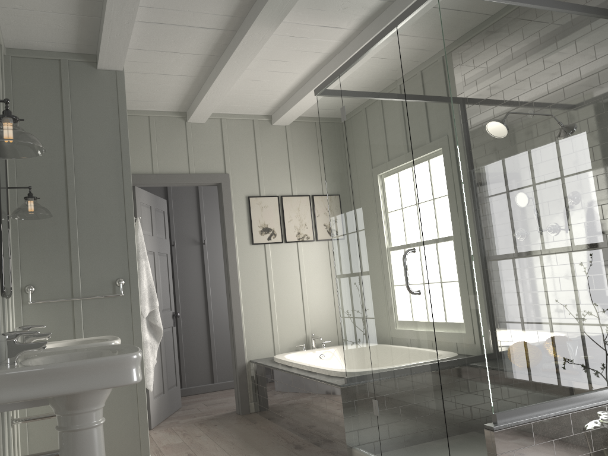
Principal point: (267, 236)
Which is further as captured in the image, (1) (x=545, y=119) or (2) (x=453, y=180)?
(1) (x=545, y=119)

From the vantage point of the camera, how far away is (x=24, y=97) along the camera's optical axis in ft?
11.2

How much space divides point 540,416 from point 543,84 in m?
1.51

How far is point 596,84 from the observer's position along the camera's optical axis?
8.62ft

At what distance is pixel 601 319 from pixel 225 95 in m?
3.27

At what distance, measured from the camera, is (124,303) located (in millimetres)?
3460

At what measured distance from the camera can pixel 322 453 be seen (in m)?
3.40

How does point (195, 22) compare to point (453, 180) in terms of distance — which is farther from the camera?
point (195, 22)

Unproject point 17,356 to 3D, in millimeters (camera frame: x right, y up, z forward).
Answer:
(-946, -456, 1987)

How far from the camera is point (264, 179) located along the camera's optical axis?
5064 millimetres

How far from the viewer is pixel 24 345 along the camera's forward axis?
200 centimetres

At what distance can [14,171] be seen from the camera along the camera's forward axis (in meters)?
3.31

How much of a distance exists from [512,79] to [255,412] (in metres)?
3.47

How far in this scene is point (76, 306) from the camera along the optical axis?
334 centimetres

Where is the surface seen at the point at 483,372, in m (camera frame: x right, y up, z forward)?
(0.90, -0.57, 2.18)

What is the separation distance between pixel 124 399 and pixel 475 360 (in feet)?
7.25

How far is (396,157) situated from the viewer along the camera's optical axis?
8.75ft

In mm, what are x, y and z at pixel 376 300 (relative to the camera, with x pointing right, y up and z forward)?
(601, -357, 2901)

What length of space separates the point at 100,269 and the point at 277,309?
6.49 ft

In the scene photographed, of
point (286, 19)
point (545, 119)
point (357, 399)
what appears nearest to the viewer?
point (545, 119)

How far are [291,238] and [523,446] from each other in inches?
124

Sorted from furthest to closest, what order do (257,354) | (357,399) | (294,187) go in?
(294,187) → (257,354) → (357,399)
